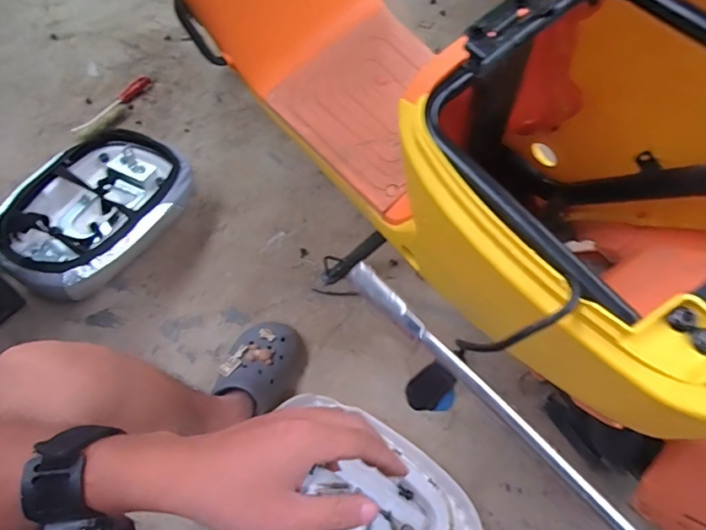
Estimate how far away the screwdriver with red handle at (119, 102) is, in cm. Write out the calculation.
Opposite edges: (73, 133), (151, 78)
True size ≈ 22.1 cm
Size in the image = sqrt((151 - 73)^2 + (133 - 78)^2) = 95 px
Focal length ≈ 470 px
Depth = focal length * true size / size in the image = 470 * 22.1 / 95 = 109.3 cm
